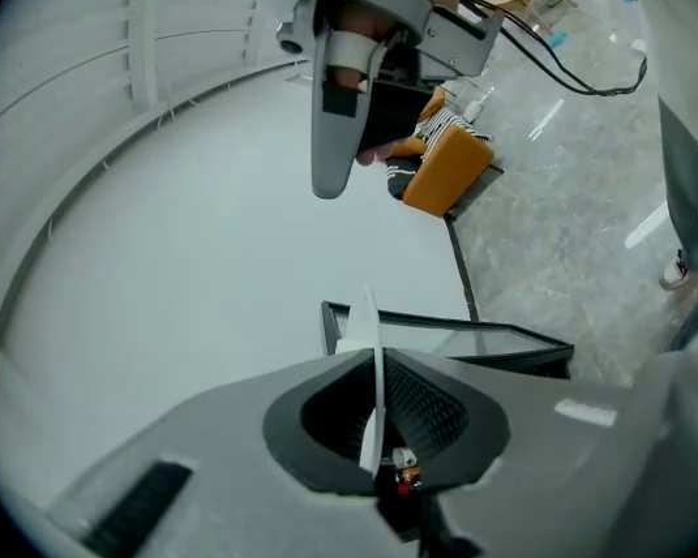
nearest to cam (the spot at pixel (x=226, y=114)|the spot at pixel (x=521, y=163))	the spot at pixel (x=521, y=163)
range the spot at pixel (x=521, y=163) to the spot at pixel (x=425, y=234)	86.6 cm
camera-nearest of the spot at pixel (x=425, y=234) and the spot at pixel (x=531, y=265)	the spot at pixel (x=531, y=265)
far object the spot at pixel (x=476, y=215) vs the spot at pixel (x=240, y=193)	the spot at pixel (x=476, y=215)
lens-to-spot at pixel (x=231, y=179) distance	105.6 cm
